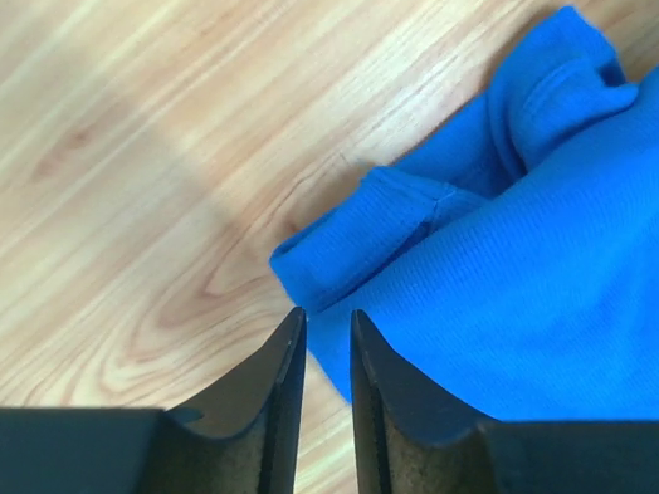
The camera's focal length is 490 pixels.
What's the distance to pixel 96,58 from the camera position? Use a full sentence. Relative to the camera, pixel 96,58 sits at a depth of 6.1 inches.
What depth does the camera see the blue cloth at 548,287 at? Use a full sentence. The scene depth at the blue cloth at 548,287 is 5.9 inches.
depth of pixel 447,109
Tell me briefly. Pixel 447,109 appears at a camera distance of 6.8 inches.
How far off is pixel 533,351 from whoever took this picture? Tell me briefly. The range from the camera to pixel 533,351 is 6.3 inches.
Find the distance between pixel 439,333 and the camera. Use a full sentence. In this image, the depth of pixel 439,333 is roughly 6.0 inches.
